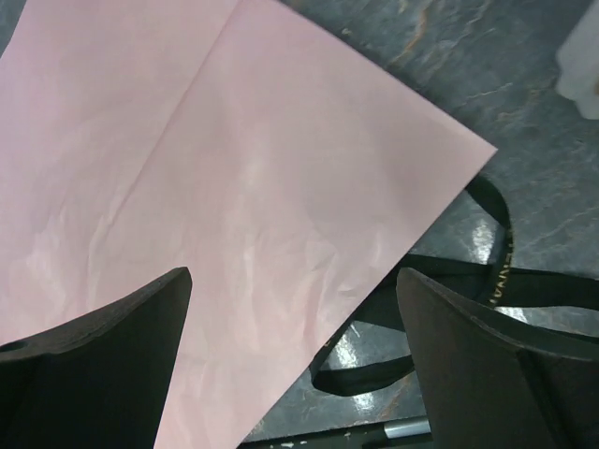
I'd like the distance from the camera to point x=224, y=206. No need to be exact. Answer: 35 centimeters.
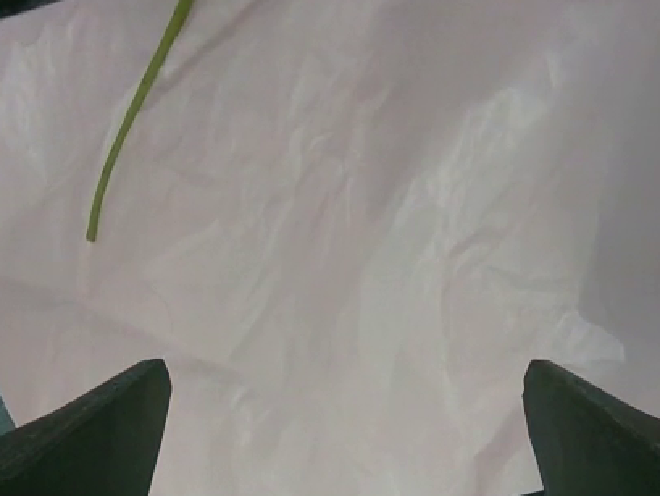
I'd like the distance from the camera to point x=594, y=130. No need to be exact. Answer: 24 centimeters.
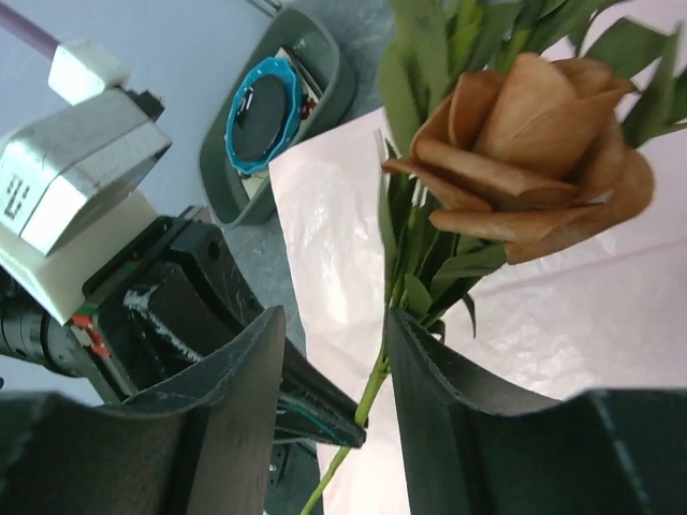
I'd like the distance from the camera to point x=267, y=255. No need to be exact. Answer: 71 centimeters.
